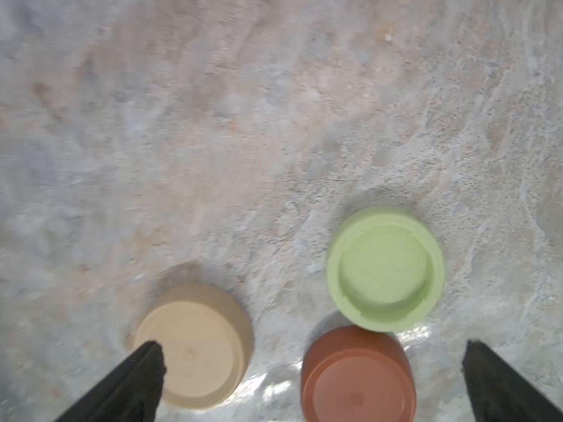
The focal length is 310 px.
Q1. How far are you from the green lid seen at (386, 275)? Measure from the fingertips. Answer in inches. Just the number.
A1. 5

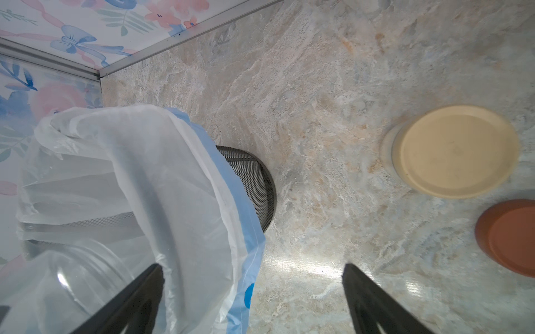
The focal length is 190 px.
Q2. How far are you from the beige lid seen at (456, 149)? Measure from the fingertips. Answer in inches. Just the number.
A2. 8

